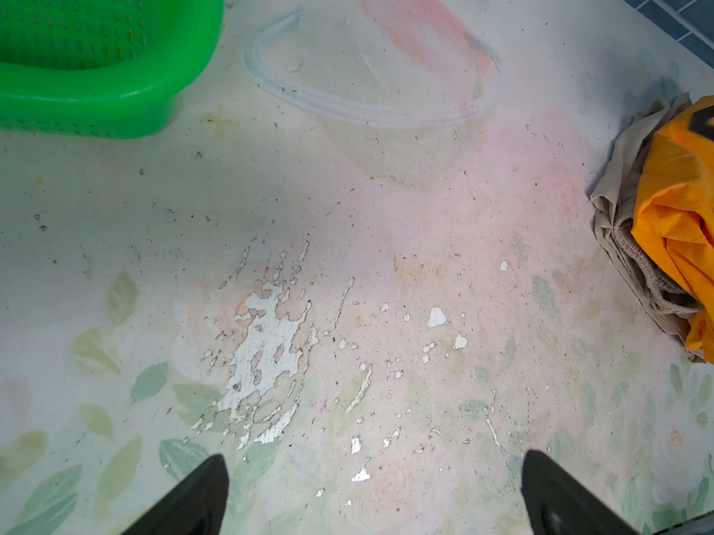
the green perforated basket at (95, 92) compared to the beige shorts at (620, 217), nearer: green perforated basket
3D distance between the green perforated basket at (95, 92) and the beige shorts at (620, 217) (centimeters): 48.4
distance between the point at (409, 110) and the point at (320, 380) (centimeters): 24.2
